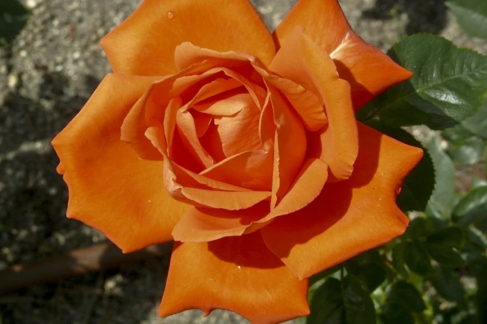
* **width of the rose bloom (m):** 0.094
